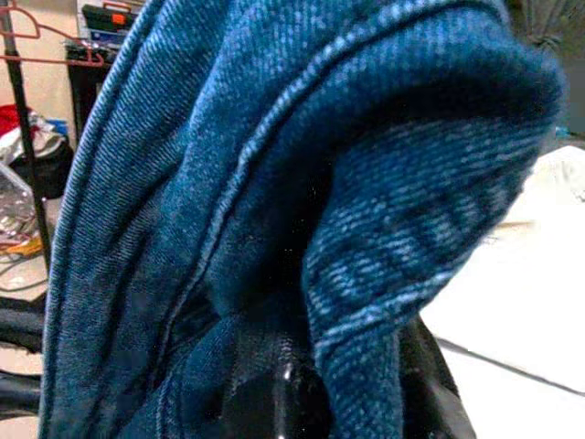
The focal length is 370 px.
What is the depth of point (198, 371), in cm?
8.6
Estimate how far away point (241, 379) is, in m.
0.064
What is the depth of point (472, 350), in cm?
26.5
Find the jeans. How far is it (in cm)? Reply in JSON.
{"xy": [275, 182], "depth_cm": 5.9}
